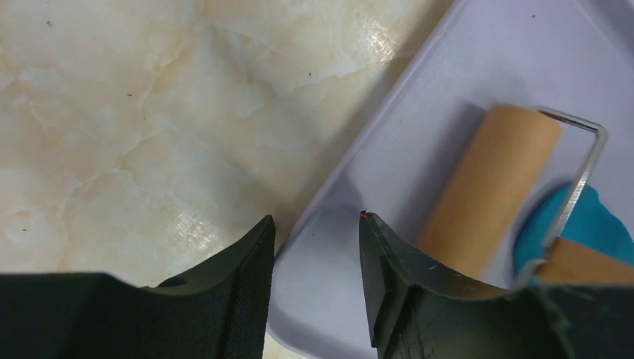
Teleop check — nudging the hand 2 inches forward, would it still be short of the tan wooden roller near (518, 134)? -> No
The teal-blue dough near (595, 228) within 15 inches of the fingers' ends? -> Yes
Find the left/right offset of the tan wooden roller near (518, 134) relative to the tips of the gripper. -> Right 3.4 inches
